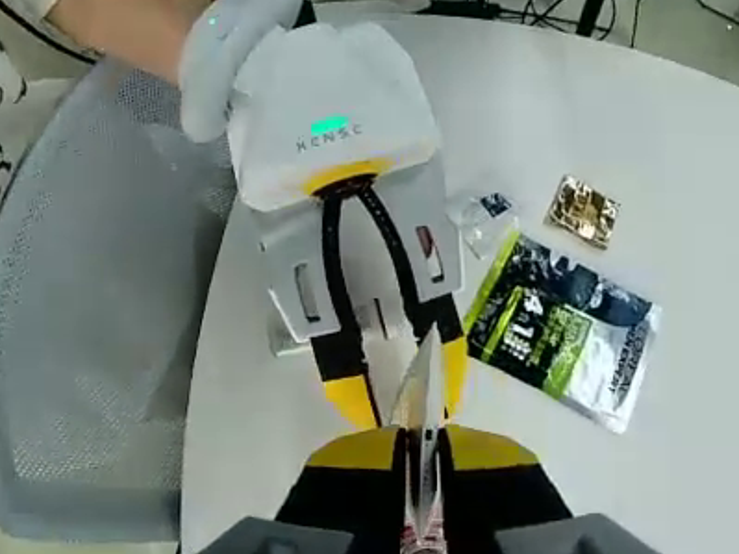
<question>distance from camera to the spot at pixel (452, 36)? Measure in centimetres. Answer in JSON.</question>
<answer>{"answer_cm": 42.9}</answer>
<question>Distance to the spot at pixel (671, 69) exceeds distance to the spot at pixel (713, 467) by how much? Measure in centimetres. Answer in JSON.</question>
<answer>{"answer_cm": 18.6}</answer>
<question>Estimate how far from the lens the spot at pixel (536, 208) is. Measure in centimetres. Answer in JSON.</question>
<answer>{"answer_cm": 32.4}</answer>
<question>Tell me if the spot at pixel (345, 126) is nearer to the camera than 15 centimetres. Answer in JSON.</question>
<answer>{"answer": true}</answer>
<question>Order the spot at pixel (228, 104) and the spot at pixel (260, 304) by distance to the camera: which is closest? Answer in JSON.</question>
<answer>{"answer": "spot at pixel (228, 104)"}</answer>
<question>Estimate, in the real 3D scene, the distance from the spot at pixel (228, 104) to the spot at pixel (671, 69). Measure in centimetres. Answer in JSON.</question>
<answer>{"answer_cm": 63.2}</answer>
